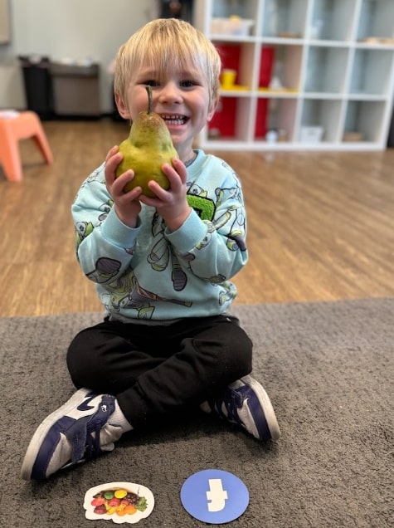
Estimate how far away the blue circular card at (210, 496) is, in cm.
60.6
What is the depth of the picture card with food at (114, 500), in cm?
59.5
